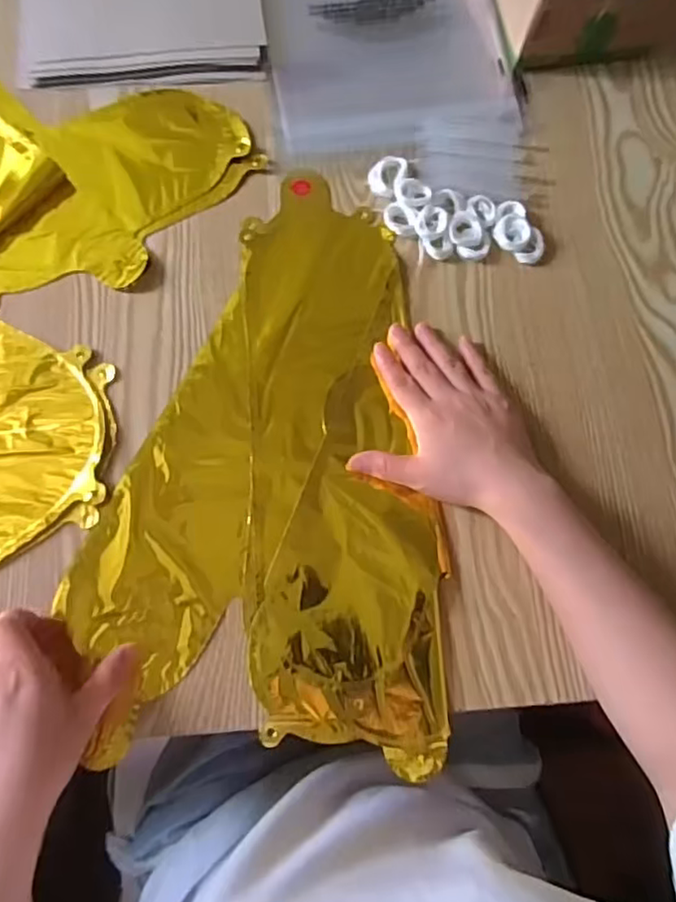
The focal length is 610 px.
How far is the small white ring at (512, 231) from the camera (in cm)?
48.1
